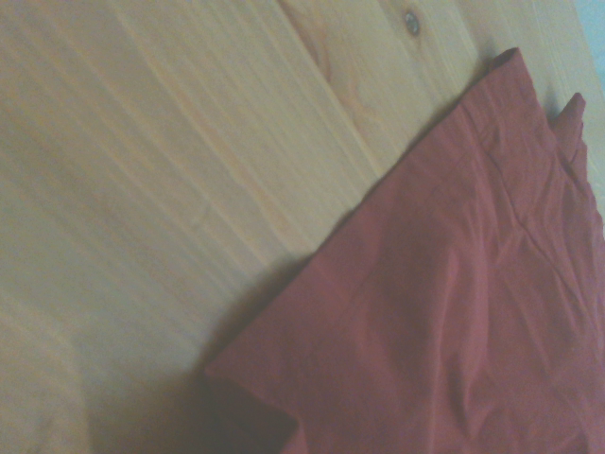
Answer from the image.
Operator: Compared with the shorts located at (454, 312), is the spot at (290, 277) closer to the camera?
Robot: Yes.
Operator: Please determine whether the spot at (353, 183) is closer to the camera than the spot at (171, 348).
Robot: No.
Operator: Which of the spot at (381, 161) and the spot at (140, 232) is the camera farther from? Reply in plain English.
Robot: Of the spot at (381, 161) and the spot at (140, 232), the one with the larger depth is the spot at (381, 161).
Operator: From the camera, how far is the spot at (412, 113)? Reply in plain English.
Robot: The spot at (412, 113) is at a depth of 8.7 inches.
Operator: Report the depth value at the spot at (399, 225). Reply in plain English.
Robot: The photo places the spot at (399, 225) at a depth of 7.7 inches.
